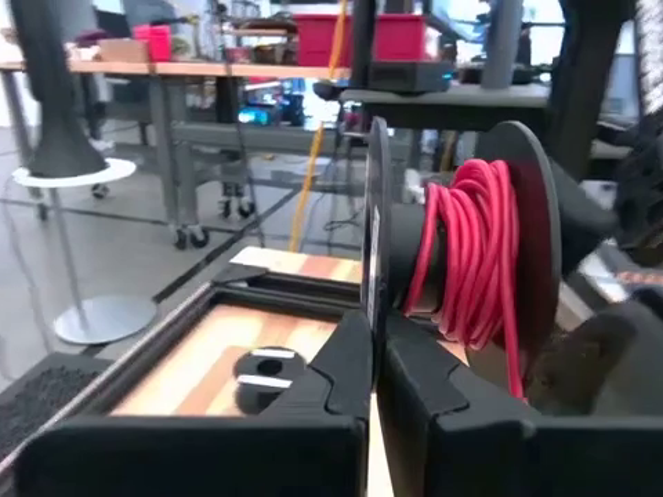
In terms of depth, which comes first from the camera: pixel (x=572, y=267) or pixel (x=125, y=234)?
A. pixel (x=572, y=267) B. pixel (x=125, y=234)
=> A.
What depth would a depth sensor at the camera report for pixel (x=111, y=119)?
A. 3.3 metres B. 7.0 metres C. 0.7 metres D. 1.5 metres
=> A.
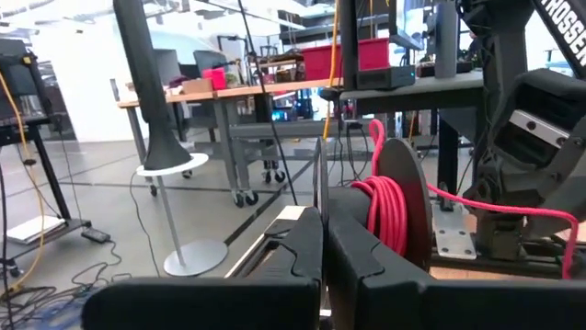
In terms of depth, which comes first from the camera: pixel (x=295, y=130) or the round black reel @ (x=396, y=206)?
A. pixel (x=295, y=130) B. the round black reel @ (x=396, y=206)
=> B.
What depth would a depth sensor at the camera report for pixel (x=27, y=227)?
A. 4.6 metres B. 2.2 metres C. 1.1 metres
=> B.
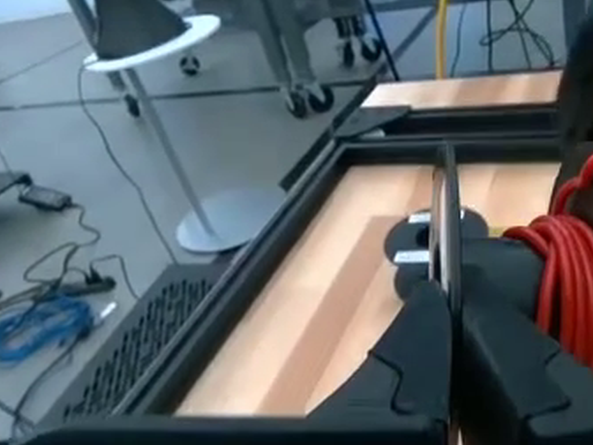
In terms of depth, which comes first from the camera: pixel (x=523, y=271) or pixel (x=500, y=80)?
A. pixel (x=500, y=80) B. pixel (x=523, y=271)
=> B.
What depth would a depth sensor at the camera report for pixel (x=431, y=129)?
A. 0.5 metres B. 0.3 metres
=> A.
